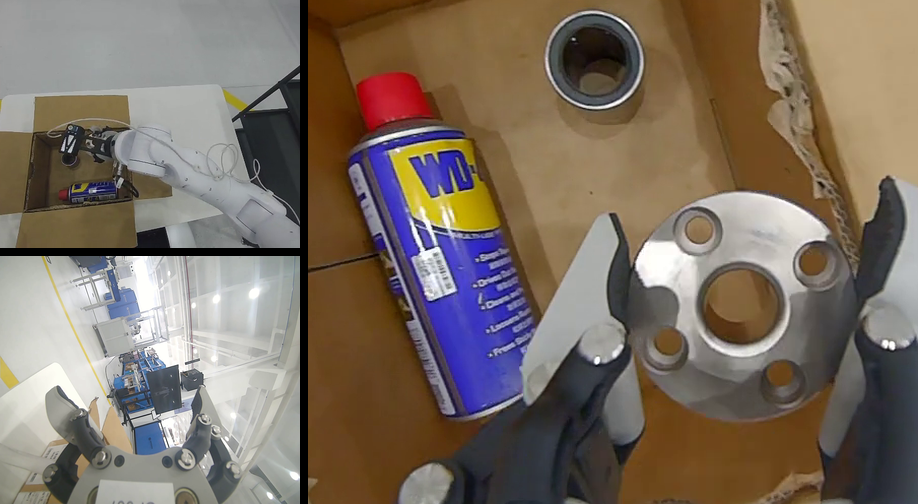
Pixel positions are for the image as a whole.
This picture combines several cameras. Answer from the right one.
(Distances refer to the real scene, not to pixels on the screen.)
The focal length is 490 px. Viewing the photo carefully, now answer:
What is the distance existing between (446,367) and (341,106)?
0.168 m

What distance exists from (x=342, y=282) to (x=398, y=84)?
109 mm

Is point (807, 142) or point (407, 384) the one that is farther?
point (407, 384)

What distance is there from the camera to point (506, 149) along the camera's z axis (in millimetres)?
331

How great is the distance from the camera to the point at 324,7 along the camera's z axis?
299mm

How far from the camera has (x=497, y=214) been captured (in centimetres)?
30.6

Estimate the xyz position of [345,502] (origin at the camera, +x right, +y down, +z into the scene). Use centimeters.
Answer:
(-10.8, 10.1, 22.1)

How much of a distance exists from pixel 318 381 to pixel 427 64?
0.199 m

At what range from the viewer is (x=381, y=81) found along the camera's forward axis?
28.5 cm

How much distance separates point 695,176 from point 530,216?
4.34 inches

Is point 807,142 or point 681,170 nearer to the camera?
point 807,142

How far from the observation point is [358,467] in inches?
9.22

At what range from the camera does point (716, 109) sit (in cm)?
31.6

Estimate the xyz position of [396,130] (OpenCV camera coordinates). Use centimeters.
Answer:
(-11.3, -6.3, 27.4)

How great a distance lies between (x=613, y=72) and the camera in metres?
0.319

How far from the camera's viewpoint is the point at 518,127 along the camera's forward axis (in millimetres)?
329

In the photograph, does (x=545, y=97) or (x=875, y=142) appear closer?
(x=875, y=142)
